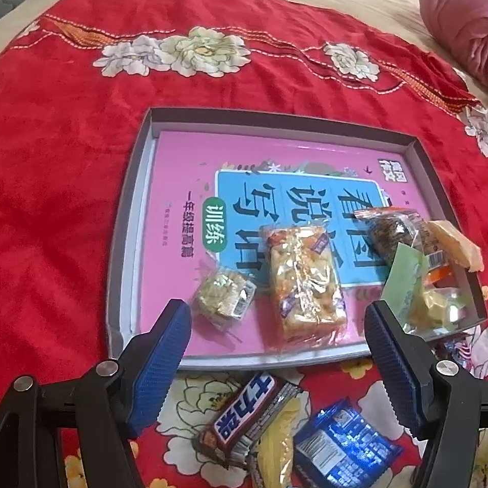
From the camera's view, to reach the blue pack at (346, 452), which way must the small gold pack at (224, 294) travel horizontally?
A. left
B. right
B
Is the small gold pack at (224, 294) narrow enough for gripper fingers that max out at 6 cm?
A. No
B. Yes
B
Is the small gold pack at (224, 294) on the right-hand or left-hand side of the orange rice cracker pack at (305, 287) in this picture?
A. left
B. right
A
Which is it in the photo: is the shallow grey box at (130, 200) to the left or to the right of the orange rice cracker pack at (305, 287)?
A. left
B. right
A
